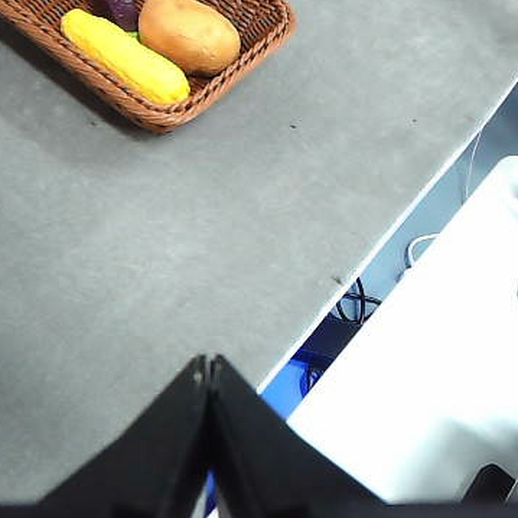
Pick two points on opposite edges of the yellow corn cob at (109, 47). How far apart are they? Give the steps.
Physical size ≈ 13.9 cm
Edge pixels: (62, 16), (185, 97)
Apparent size = sqrt((185 - 62)^2 + (97 - 16)^2) = 147 px
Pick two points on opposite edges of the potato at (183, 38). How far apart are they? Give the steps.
Physical size ≈ 6.2 cm
Edge pixels: (170, 59), (207, 5)
Apparent size = sqrt((207 - 170)^2 + (59 - 5)^2) = 65 px
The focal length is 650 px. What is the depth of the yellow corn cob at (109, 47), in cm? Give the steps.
Depth = focal length * physical size / apparent size = 650 * 13.9 / 147 = 61.5 cm
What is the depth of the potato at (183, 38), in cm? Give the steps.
Depth = focal length * physical size / apparent size = 650 * 6.2 / 65 = 62.0 cm
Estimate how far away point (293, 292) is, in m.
0.508
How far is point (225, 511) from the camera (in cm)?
10.4
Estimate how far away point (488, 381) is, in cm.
49.3
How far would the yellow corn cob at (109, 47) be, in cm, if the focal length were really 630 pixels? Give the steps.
Depth = focal length * physical size / apparent size = 630 * 13.9 / 147 = 59.6 cm
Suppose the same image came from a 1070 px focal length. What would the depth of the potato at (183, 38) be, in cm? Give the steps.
Depth = focal length * physical size / apparent size = 1070 * 6.2 / 65 = 102.1 cm
